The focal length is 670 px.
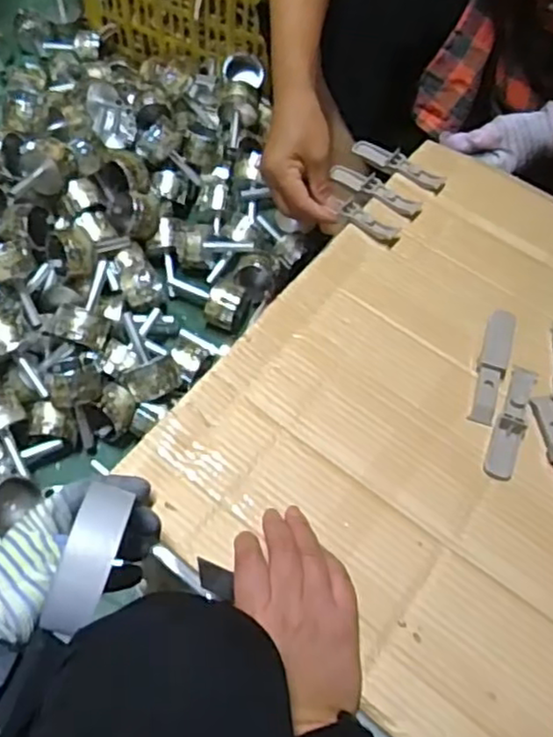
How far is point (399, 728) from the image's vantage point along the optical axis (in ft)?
1.470

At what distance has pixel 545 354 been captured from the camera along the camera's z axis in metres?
0.603

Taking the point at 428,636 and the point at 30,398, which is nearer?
the point at 428,636

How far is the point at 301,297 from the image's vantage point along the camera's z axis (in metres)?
0.605

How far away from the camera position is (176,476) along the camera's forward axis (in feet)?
1.662

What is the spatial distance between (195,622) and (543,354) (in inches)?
14.95

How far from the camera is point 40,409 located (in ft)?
2.523

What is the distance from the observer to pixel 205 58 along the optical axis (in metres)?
1.090

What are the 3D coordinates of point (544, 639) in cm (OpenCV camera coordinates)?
(18.1, 18.7, 48.5)

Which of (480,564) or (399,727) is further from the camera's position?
(480,564)

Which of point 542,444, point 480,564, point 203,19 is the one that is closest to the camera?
point 480,564

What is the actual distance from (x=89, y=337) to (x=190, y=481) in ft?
1.127

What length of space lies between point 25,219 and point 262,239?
326 millimetres

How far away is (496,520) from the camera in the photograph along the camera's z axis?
525 millimetres

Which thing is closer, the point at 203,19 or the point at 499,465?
the point at 499,465

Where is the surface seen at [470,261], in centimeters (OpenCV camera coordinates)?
(18.3, -10.2, 66.1)

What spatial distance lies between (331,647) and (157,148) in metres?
0.730

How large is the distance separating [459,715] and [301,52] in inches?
22.04

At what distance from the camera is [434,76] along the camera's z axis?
0.804 meters

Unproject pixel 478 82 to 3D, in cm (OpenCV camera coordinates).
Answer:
(23.4, -33.7, 80.7)

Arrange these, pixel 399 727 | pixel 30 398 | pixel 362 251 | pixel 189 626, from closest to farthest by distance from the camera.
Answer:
pixel 189 626 < pixel 399 727 < pixel 362 251 < pixel 30 398

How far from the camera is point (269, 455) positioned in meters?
0.531

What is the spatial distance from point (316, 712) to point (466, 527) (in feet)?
0.590
